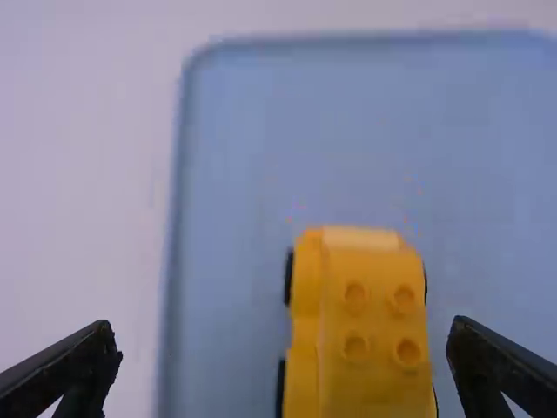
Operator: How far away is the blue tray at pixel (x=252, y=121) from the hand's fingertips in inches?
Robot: 5.7 inches.
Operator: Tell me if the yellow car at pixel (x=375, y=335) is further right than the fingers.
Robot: Yes.
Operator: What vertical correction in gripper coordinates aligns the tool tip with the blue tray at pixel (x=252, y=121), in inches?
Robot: 1.3 inches up.
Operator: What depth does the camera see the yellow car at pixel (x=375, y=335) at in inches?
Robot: 3.9 inches.
